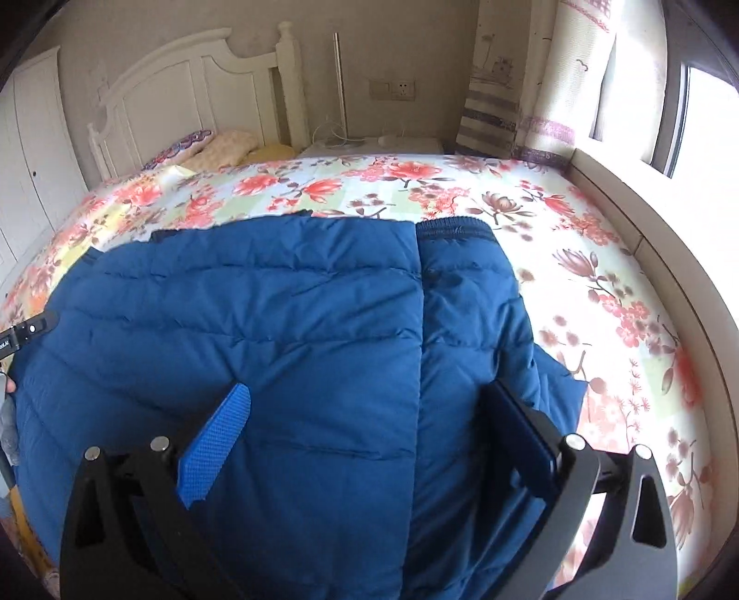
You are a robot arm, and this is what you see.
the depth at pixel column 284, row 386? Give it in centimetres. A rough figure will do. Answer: 12 centimetres
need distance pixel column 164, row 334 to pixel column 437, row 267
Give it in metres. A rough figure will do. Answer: 0.16 metres
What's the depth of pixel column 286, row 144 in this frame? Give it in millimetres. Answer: 1097 millimetres
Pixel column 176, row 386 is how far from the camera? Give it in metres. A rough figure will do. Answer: 0.11 metres
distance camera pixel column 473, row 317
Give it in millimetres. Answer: 132 millimetres
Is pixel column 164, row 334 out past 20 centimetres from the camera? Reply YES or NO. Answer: NO
